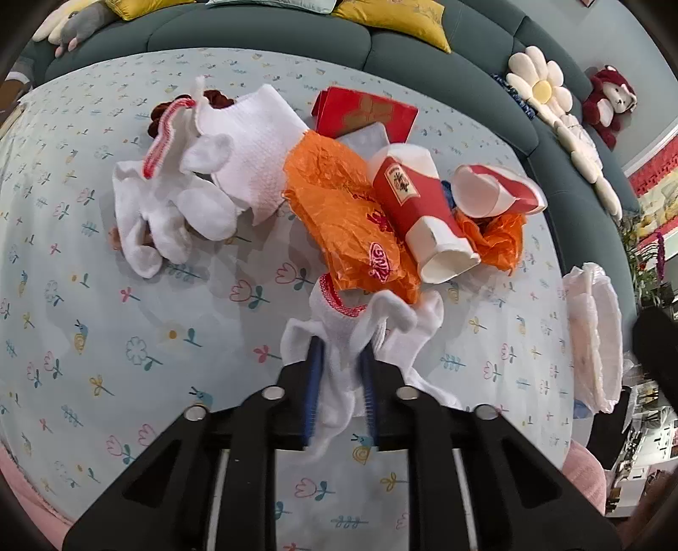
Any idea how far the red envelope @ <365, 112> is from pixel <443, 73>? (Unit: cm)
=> I get 65.6 cm.
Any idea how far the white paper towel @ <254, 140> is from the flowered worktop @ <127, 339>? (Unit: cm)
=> I get 16.3 cm.
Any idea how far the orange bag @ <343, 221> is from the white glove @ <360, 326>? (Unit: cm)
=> I get 4.8 cm.
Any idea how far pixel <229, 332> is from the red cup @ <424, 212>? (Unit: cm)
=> I get 12.4 cm.
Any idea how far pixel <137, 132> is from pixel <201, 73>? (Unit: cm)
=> I get 12.9 cm.
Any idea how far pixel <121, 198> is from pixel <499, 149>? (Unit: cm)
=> I get 48.9 cm.
